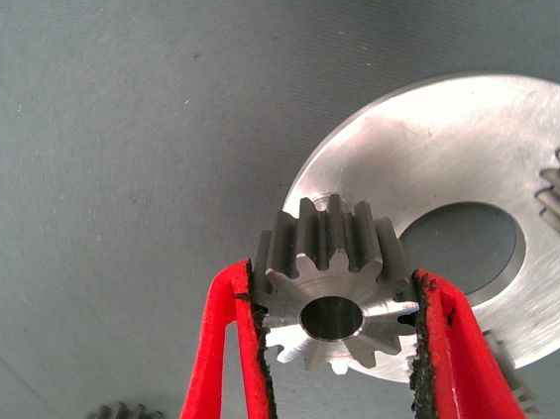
(1) For my lab report, what is the width of the gear at (x=330, y=272)? No need to be exact. Spell it out.
Solution: Three centimetres.
